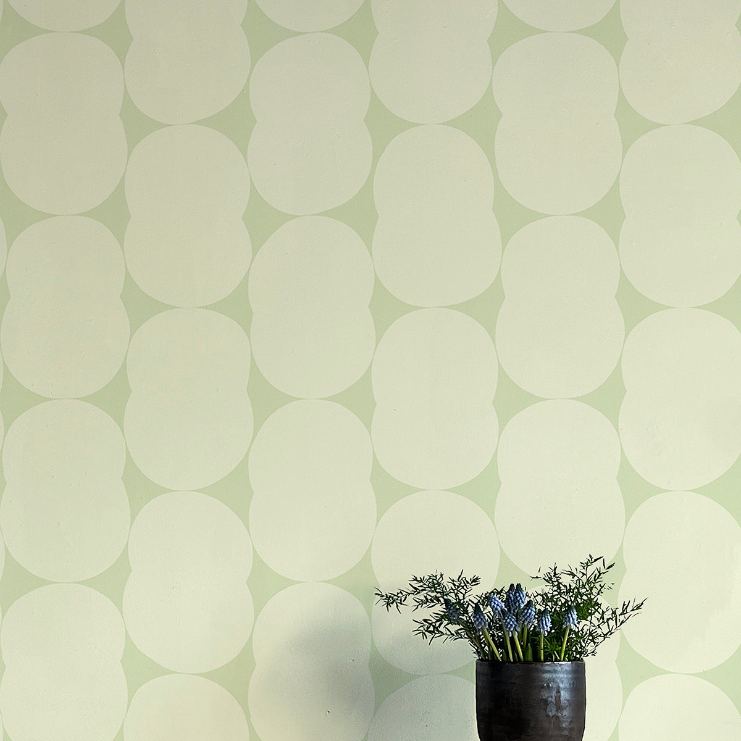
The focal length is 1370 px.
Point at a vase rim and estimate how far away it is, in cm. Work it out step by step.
Position in the image: (526, 662)
Opposite edges: (475, 662), (583, 662)
Size in the image = 583 − 475 = 108 px
Actual size ≈ 13.6 cm
Distance from the camera = focal length × actual size ÷ size in the image = 1370 × 13.6 ÷ 108 = 172.5 cm
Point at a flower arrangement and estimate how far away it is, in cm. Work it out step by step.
Position in the image: (520, 612)
Opposite edges: (378, 599), (638, 611)
Size in the image = √((638 − 378)² + (611 − 599)²) = 260 px
Actual size ≈ 34.0 cm
Distance from the camera = focal length × actual size ÷ size in the image = 1370 × 34.0 ÷ 260 = 179.2 cm
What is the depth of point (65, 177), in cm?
210.3
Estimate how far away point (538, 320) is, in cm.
202.9
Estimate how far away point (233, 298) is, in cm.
205.8
